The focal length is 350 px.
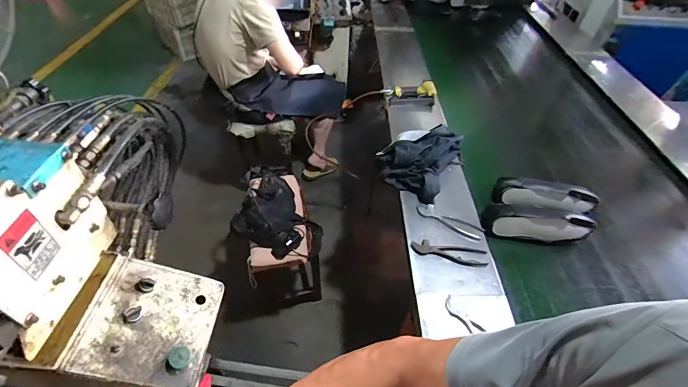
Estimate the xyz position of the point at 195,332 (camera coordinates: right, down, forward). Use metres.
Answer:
(-0.304, 0.284, 0.717)

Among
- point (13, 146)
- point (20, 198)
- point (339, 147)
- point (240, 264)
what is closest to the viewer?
point (20, 198)

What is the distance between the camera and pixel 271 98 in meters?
1.627

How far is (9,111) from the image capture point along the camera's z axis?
0.462 meters

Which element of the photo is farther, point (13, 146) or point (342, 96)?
point (342, 96)

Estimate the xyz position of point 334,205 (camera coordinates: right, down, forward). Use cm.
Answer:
(-5.0, 6.5, 188.0)

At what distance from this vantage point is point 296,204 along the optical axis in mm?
1399

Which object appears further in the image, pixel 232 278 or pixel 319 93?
pixel 319 93

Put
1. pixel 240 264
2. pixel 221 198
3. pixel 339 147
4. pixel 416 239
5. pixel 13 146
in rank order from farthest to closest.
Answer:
pixel 339 147 → pixel 221 198 → pixel 240 264 → pixel 416 239 → pixel 13 146

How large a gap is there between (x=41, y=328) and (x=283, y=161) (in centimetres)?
157.4

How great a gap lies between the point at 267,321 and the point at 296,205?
0.509 m

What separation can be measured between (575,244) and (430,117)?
27.80 inches

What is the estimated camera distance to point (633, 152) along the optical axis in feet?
4.385

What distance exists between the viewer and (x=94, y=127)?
0.615 metres

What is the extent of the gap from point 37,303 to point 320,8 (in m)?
1.997

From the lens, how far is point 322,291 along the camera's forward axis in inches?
59.83

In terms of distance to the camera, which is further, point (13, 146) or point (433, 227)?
point (433, 227)

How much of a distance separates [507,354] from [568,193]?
94.1cm

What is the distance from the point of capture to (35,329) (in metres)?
0.467

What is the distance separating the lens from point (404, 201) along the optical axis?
3.510 feet

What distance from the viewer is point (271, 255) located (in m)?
1.220

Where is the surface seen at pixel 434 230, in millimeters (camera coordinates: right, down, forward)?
(259, 104, 1001)

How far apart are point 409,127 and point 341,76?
130.3cm
